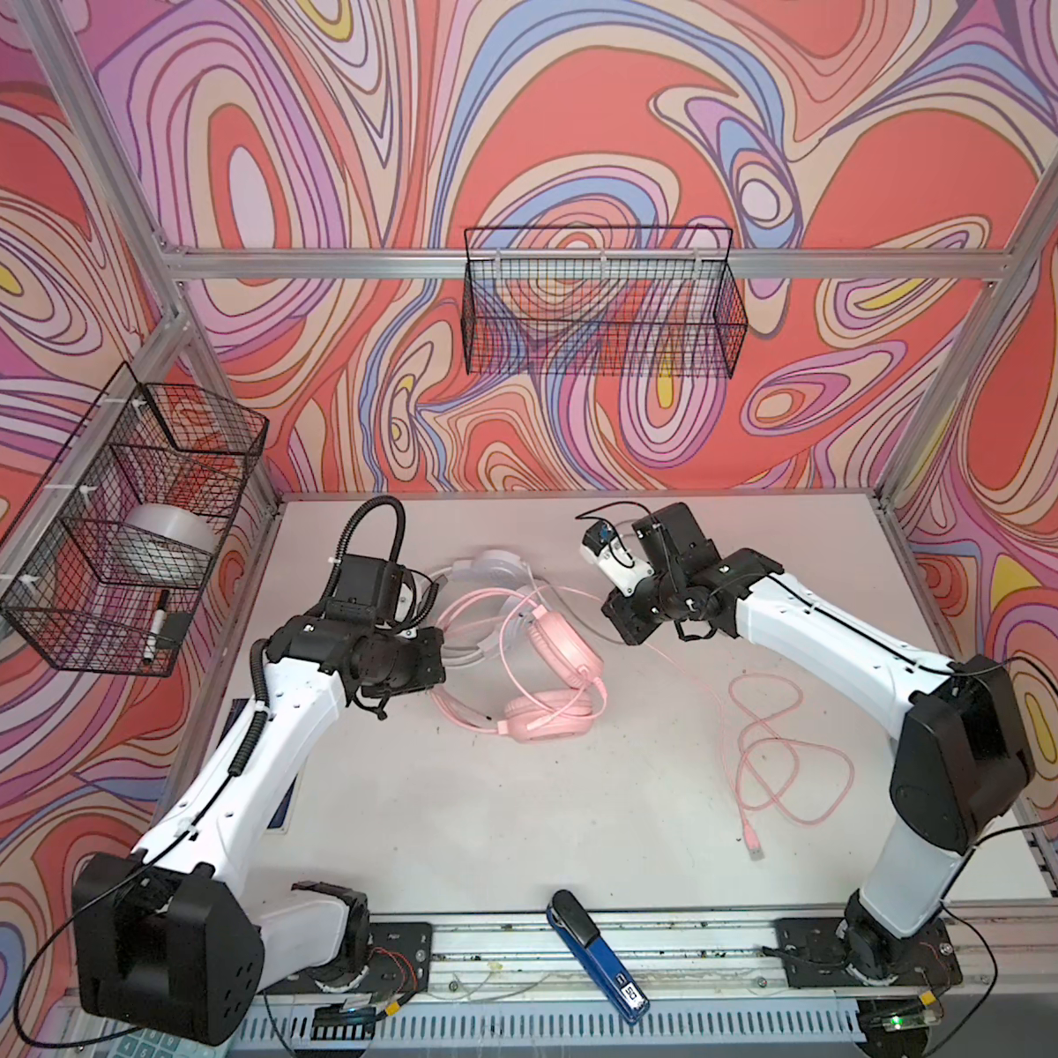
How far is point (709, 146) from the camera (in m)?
0.849
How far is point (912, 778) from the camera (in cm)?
49.4
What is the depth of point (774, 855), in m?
0.826
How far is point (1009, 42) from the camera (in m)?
0.767
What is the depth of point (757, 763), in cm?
90.3
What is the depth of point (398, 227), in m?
0.914
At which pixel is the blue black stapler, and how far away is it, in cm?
(618, 983), 69.3 cm
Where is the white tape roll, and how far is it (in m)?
(152, 541), 0.709 m
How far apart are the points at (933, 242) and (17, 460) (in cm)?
119.9
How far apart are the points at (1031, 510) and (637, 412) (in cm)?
61.1
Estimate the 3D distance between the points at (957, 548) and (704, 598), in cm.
70.3
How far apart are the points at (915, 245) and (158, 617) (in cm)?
113.2
